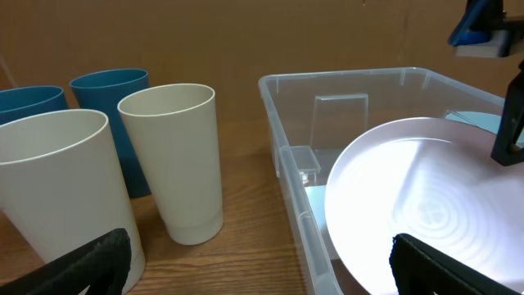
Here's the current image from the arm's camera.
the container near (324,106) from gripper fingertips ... 0.383 metres
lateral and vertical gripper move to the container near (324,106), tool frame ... right: 0.103 metres, then down: 0.061 metres
